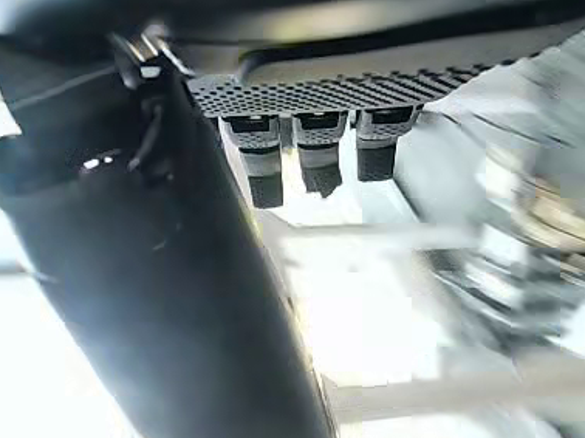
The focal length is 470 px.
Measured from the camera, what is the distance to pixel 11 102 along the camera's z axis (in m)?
0.055

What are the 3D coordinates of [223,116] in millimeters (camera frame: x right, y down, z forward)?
(-13, -20, 90)

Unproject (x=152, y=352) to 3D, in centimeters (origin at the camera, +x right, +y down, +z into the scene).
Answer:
(-2.2, 2.1, 7.2)

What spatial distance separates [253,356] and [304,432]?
1.02 inches

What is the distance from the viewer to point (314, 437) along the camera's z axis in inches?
3.82

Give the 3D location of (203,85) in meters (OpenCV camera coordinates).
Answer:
(-0.012, -0.018, 0.064)

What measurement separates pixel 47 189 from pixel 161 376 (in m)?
0.035

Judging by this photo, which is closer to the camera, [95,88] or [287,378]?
[95,88]

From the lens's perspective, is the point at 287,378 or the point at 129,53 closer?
the point at 129,53

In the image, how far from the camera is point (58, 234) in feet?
0.199

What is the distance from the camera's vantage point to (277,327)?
3.28 inches

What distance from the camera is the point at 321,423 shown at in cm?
10.0

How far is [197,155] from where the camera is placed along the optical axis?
65 millimetres

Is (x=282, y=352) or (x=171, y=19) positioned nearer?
(x=171, y=19)

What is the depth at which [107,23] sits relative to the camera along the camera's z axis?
0.050 meters

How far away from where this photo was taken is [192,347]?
0.073 meters

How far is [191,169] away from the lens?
6.5 cm

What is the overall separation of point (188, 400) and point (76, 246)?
0.033 metres

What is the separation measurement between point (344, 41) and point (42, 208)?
0.141ft

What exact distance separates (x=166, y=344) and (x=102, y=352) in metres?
0.010

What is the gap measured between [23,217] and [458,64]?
0.061 meters
